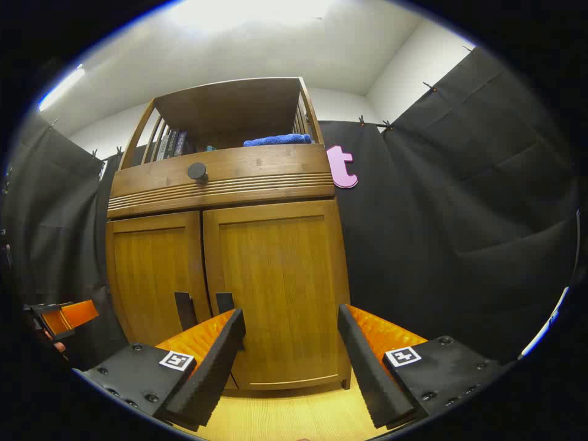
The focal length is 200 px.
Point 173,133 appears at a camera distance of 68.8 centimeters.
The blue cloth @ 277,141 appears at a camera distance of 43.5 centimeters.
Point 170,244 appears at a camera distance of 32.5 centimeters.
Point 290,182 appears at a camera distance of 36.5 centimeters.
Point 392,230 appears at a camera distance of 102.1 centimeters.
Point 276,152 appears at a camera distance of 38.1 centimeters.
